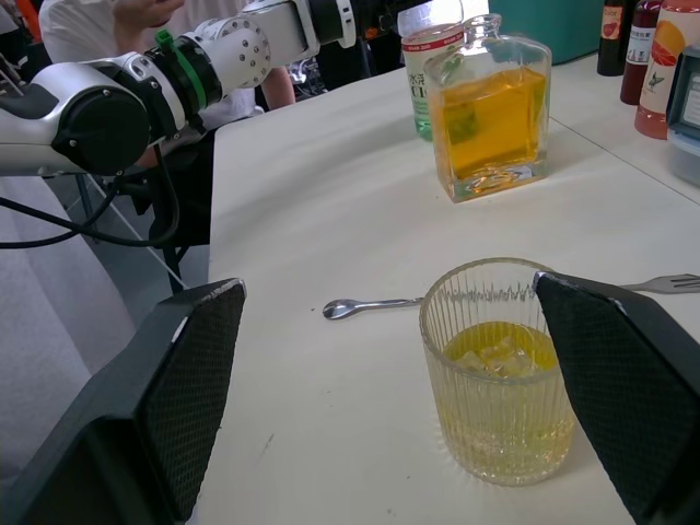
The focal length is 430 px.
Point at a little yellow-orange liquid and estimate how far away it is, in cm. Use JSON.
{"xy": [485, 119], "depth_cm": 34.3}
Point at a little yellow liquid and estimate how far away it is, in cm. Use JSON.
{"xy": [506, 431], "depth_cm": 17.4}
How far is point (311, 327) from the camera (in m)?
0.31
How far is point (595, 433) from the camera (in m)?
0.08
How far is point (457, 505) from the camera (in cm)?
20.7
